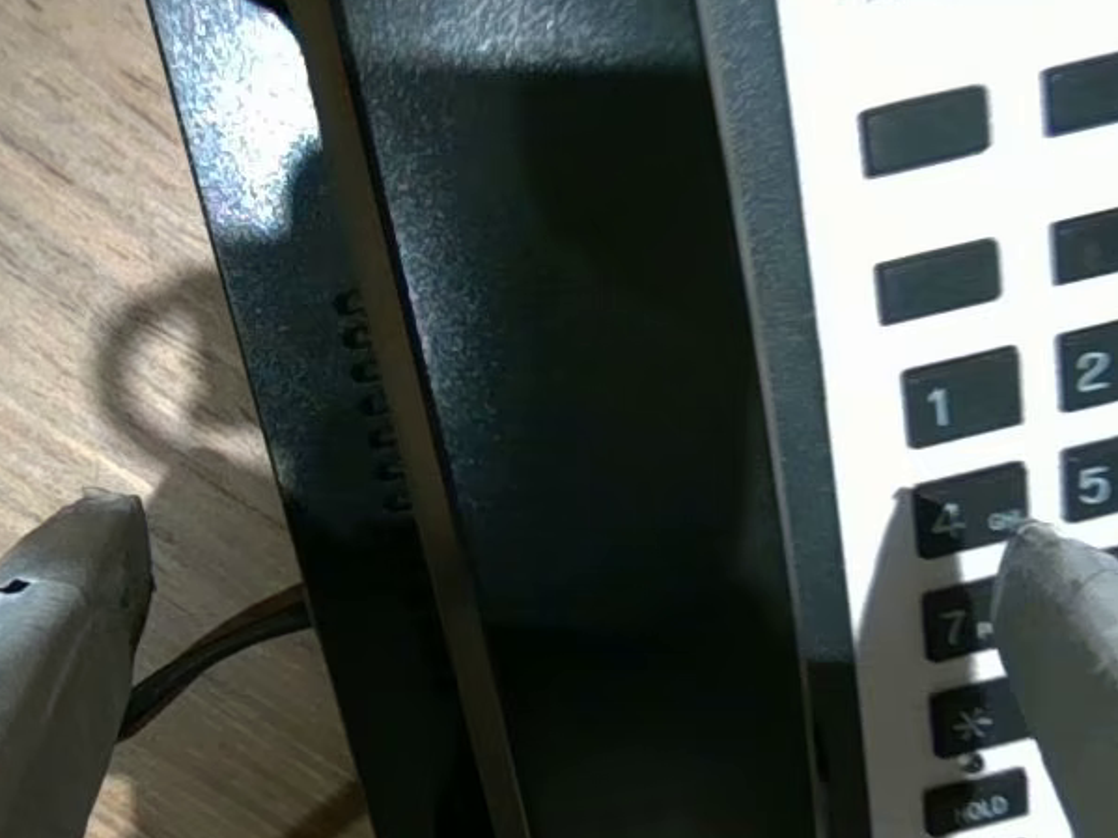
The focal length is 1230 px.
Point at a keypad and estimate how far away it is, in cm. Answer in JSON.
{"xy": [967, 389], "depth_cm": 15.3}
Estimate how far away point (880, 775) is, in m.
0.171
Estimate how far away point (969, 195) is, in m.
0.145
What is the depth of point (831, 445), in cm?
15.4
